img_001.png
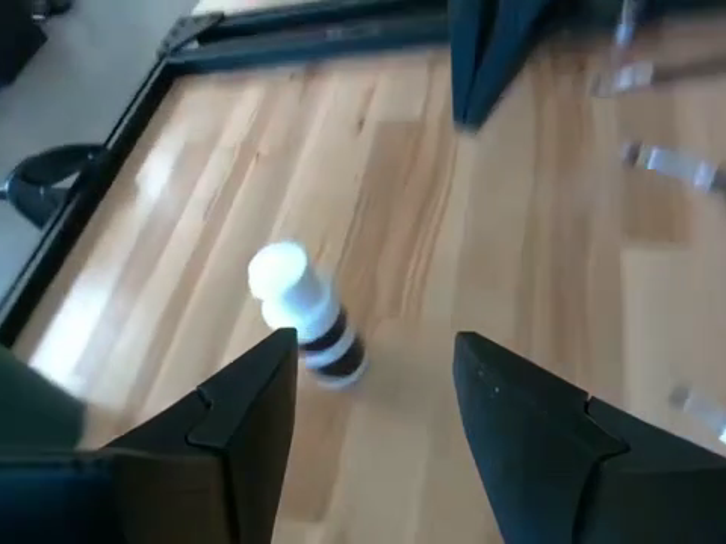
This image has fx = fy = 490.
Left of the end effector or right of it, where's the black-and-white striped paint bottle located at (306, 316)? Left
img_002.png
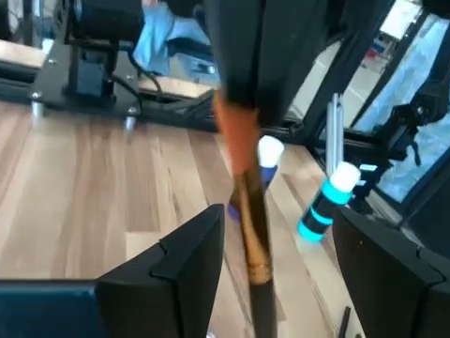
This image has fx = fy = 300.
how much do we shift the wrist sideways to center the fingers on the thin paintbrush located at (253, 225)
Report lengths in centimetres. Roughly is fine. Left 1cm
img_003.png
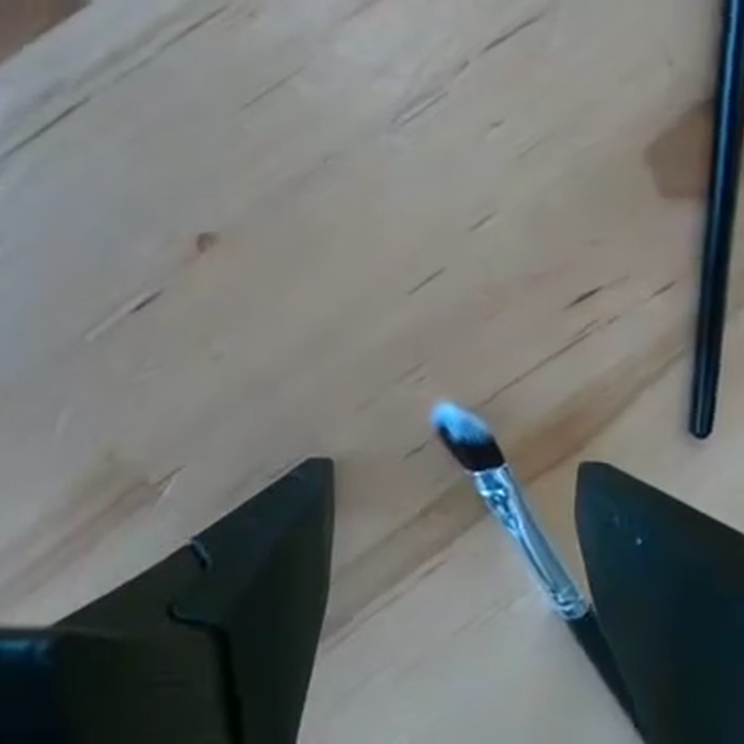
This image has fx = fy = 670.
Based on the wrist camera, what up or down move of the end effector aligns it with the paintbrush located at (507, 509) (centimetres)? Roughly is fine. Down 1cm
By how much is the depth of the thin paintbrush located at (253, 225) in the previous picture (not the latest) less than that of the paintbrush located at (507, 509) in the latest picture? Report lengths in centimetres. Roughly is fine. 5cm
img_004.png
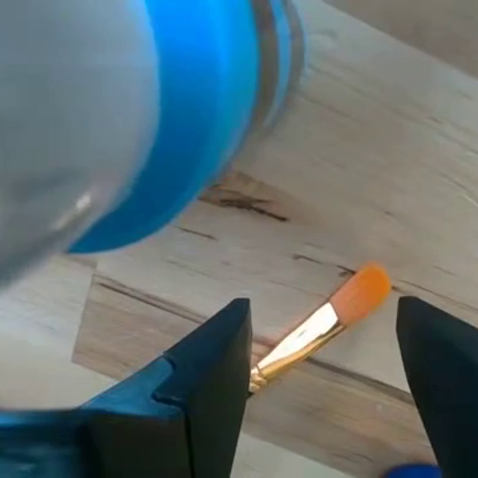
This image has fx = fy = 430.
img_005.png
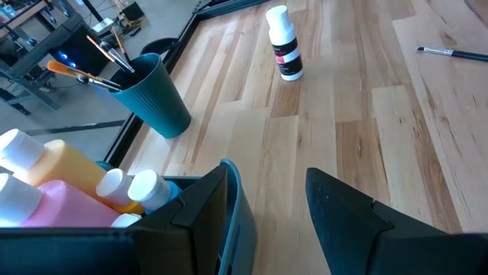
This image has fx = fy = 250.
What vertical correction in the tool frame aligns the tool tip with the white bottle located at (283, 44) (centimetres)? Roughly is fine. Up 6cm
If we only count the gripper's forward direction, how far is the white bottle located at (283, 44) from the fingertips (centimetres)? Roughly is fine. 25cm
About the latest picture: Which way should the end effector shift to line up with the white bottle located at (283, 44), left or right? Right
